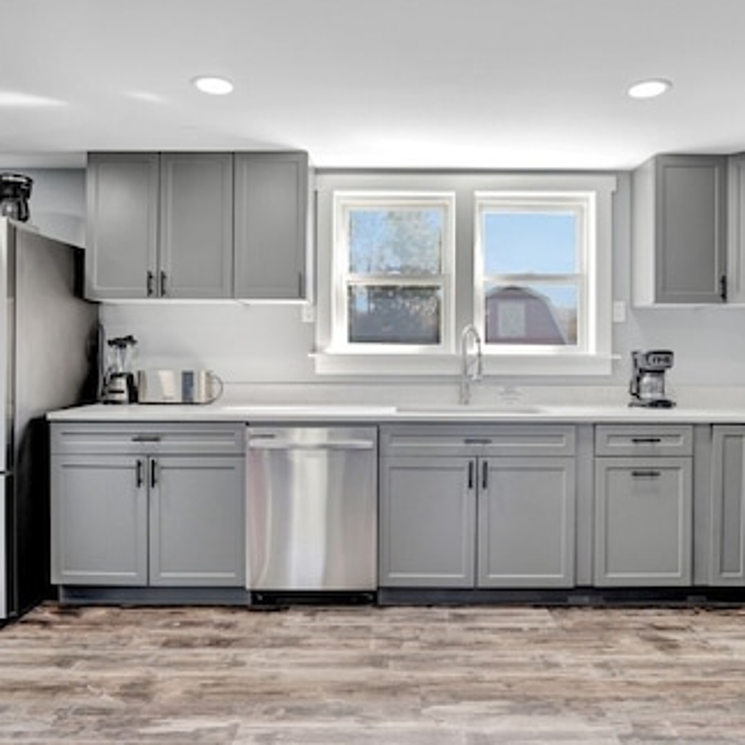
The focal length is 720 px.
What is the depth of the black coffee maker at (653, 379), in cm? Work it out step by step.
Opposite edges: (651, 349), (651, 407)
Physical size ≈ 31.1 cm
Apparent size = 407 - 349 = 58 px
Depth = focal length * physical size / apparent size = 720 * 31.1 / 58 = 386.1 cm
